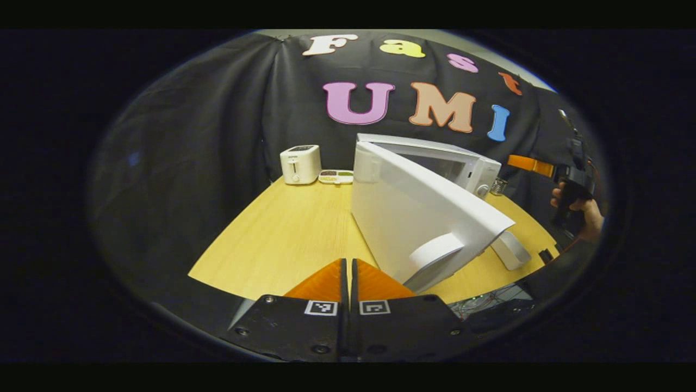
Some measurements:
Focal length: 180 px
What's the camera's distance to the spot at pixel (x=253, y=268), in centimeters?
About 27.4 cm.
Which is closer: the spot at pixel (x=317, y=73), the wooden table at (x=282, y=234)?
That would be the wooden table at (x=282, y=234).
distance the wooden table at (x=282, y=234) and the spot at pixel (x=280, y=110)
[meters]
approx 0.628 m
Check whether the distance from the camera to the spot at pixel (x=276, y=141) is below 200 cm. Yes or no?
yes
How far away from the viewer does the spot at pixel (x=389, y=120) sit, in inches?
Its depth is about 26.2 in.
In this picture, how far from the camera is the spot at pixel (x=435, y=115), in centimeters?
Roughly 62.3 cm from the viewpoint.
